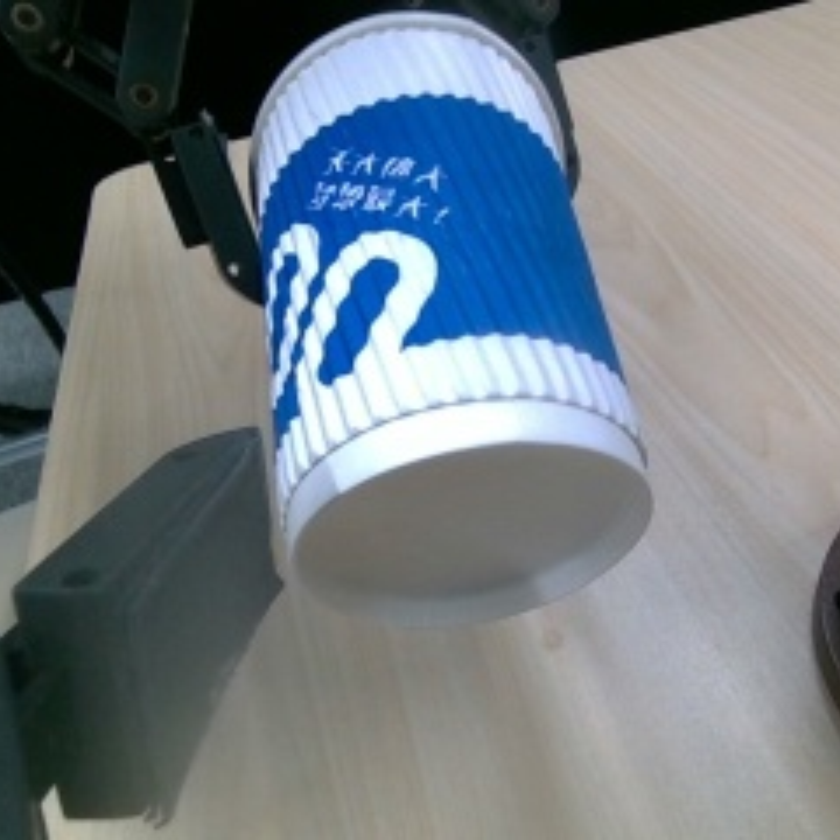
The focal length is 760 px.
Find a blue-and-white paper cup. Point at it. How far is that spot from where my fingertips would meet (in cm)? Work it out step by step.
Where the fingertips would meet: at (559, 463), depth: about 11.2 cm
Blue-and-white paper cup: at (460, 491), depth: about 10.3 cm
Forward = object depth - fingertip depth = 10.3 - 11.2 = -0.9 cm
Right of the fingertips: about -1.4 cm
Down from the fingertips: about 0.3 cm
Distance = sqrt(forward^2 + right^2 + down^2) = sqrt((-0.9)^2 + (-1.4)^2 + 0.3^2) = 1.7 cm
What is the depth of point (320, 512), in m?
0.101
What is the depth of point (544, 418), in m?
0.100
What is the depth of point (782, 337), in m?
0.285
